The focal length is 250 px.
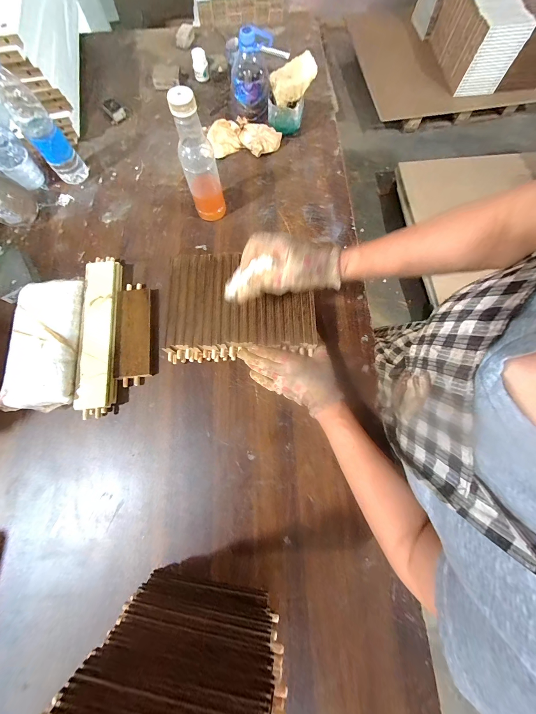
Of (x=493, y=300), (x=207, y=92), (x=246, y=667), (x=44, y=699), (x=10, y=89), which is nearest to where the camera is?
(x=493, y=300)

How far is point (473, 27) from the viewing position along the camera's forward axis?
4.353 feet

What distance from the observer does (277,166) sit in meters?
0.601

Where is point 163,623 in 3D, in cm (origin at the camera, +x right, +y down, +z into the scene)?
(-12.2, 31.2, 29.6)

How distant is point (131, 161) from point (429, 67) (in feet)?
6.857

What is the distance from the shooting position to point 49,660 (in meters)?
0.345

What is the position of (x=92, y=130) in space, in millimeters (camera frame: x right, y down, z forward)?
(-439, -569, 634)

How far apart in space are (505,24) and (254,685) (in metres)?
2.483

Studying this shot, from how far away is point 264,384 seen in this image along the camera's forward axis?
44.6 cm

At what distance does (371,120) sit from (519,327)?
2.117 meters

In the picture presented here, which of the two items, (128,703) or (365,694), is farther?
(365,694)

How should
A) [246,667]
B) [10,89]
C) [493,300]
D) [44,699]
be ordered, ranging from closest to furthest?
[493,300] → [246,667] → [44,699] → [10,89]

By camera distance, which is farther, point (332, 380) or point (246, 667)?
point (332, 380)

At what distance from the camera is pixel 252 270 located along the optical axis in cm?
35.3

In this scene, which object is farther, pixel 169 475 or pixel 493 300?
pixel 169 475

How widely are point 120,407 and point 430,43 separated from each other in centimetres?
266.7

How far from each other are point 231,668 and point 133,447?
307 mm

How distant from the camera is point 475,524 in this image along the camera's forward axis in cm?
18.2

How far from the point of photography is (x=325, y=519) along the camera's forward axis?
40.1cm

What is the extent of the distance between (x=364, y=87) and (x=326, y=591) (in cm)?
249.4

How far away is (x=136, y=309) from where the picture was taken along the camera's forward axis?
1.594ft

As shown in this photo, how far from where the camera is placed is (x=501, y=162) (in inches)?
53.57

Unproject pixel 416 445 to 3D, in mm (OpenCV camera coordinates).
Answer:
(145, 86, 246)
